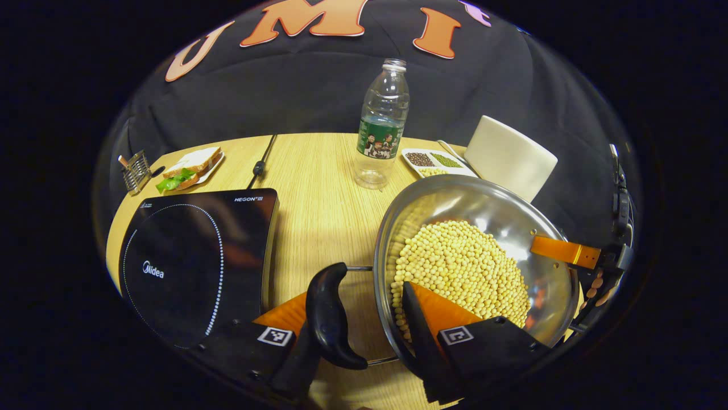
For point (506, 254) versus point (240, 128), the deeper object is point (240, 128).
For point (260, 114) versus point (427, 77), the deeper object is point (260, 114).
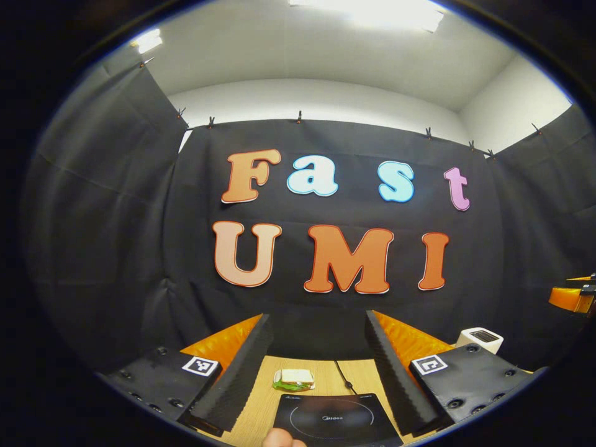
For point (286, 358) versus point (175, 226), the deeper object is point (175, 226).
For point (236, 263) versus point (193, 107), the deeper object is point (193, 107).
